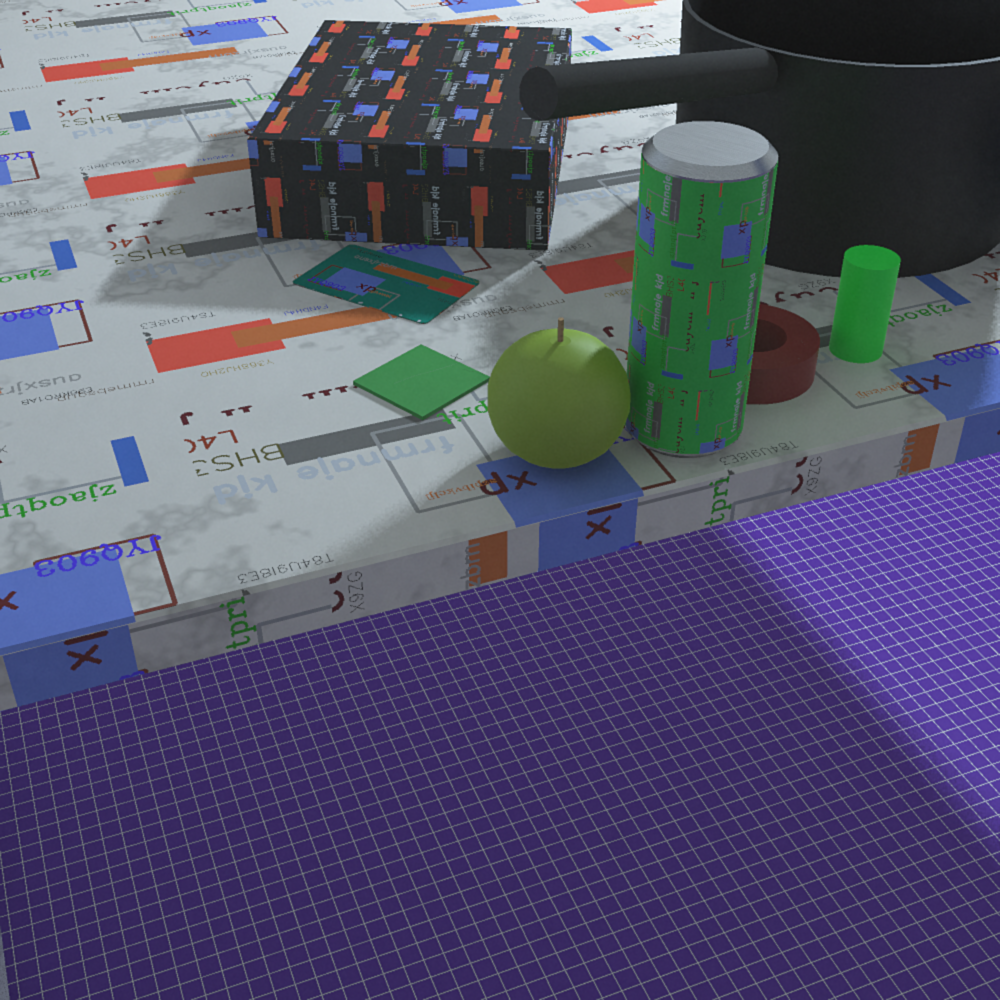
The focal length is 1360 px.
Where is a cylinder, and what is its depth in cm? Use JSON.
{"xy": [864, 303], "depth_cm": 63.5}
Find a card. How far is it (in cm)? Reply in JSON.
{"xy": [387, 283], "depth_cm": 71.7}
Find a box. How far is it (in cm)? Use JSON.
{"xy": [411, 138], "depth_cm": 72.8}
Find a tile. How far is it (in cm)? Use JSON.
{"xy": [421, 381], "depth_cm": 63.6}
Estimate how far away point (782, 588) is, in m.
1.704
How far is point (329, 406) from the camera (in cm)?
62.3
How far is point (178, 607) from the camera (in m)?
0.512
